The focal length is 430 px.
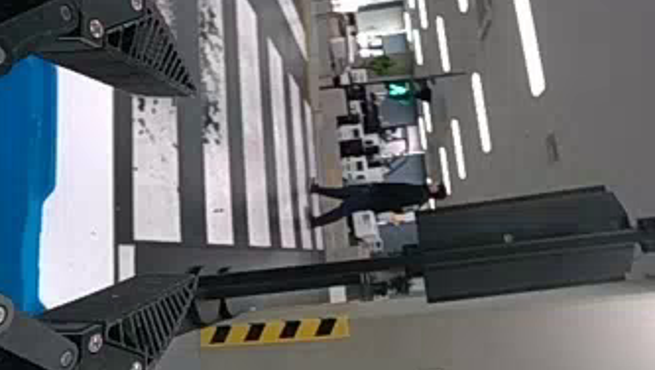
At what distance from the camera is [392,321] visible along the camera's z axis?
2122 mm

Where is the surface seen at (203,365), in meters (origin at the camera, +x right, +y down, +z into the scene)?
(-0.638, 0.930, 2.221)

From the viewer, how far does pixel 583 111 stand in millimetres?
3336

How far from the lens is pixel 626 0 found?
2.604 meters

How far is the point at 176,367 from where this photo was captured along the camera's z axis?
6.504ft

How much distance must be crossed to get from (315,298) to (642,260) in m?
3.521

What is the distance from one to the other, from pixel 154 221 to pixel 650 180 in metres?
2.864

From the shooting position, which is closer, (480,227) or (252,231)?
(480,227)

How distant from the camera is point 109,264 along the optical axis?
497 millimetres

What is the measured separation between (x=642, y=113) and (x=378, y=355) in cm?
218.6

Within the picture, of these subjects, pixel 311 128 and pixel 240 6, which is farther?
pixel 311 128

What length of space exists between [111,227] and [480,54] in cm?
655.4

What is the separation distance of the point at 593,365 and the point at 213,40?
288.3cm

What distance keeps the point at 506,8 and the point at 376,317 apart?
4.281 metres

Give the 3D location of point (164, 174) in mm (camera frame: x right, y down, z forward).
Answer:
(-795, -54, 2109)

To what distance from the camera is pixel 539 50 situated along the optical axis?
4.065 m

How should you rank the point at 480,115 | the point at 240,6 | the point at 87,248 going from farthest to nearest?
the point at 480,115 → the point at 240,6 → the point at 87,248

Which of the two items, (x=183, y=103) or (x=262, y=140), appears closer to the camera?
(x=183, y=103)

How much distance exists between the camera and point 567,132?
12.057 feet

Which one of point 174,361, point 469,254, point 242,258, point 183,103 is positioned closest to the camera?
point 469,254

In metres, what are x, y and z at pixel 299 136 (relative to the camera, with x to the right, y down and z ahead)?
(-0.348, -0.620, 5.494)

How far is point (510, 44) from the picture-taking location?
4.873 meters

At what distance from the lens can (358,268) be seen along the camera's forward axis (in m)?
1.458
